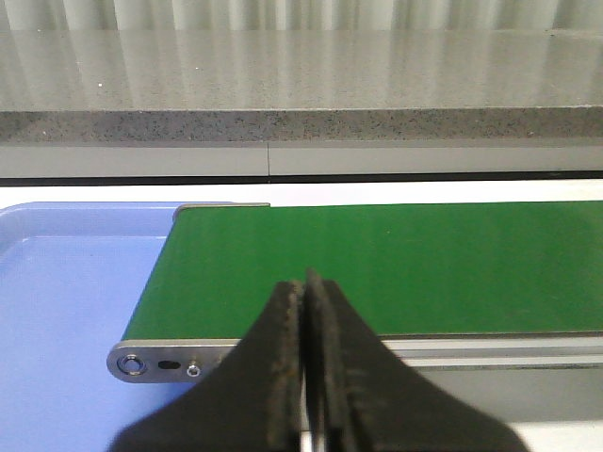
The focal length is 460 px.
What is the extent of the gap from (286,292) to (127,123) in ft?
1.622

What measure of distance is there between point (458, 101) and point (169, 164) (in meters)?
0.360

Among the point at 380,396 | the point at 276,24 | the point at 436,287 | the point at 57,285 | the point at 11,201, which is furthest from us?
the point at 276,24

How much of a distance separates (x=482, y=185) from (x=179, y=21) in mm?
788

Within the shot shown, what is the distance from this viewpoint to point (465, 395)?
1.033 feet

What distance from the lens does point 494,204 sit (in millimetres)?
389

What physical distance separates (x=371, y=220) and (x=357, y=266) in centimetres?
6.2

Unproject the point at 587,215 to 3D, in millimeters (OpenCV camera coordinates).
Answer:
(226, 6, 372)

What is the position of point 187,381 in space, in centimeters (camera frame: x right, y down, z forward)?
(-6.5, 9.9, 26.5)

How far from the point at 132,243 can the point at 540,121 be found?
474 mm

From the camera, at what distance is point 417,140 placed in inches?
22.04

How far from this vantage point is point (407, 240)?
34.4 centimetres

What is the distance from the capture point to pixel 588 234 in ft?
1.147

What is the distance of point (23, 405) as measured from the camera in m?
0.300

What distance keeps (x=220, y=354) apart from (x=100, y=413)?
103 mm

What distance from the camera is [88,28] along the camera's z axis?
1.055m

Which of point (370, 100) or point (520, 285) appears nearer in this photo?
point (520, 285)

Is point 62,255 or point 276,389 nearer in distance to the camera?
point 276,389

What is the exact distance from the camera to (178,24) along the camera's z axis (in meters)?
1.048

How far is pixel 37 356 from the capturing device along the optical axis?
1.102 ft

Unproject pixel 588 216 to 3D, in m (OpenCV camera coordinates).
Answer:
(0.226, 0.007, 0.371)

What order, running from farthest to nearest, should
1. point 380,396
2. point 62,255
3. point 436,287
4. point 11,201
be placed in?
1. point 11,201
2. point 62,255
3. point 436,287
4. point 380,396

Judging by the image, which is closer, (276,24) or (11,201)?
(11,201)
